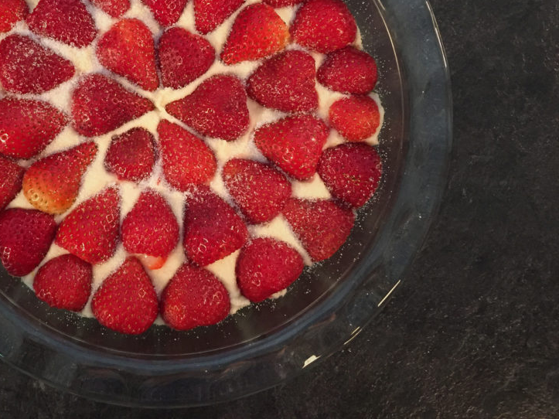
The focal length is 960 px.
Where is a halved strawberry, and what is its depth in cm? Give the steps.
Pixel: (215, 108)
Endpoints: (165, 108), (247, 107)
Apparent size = √((247 − 165)² + (108 − 107)²) = 82 px
Real size ≈ 3.9 cm
Depth = focal length × real size / apparent size = 960 × 3.9 / 82 = 45.7 cm
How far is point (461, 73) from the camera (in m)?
0.519
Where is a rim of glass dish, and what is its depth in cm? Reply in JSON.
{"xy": [118, 366], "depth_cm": 48.4}
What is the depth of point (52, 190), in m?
0.459
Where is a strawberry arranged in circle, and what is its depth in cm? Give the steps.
Pixel: (104, 106)
Endpoints: (72, 107), (151, 103)
Apparent size = √((151 − 72)² + (107 − 103)²) = 79 px
Real size ≈ 3.8 cm
Depth = focal length × real size / apparent size = 960 × 3.8 / 79 = 46.2 cm
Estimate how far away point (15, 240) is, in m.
0.464
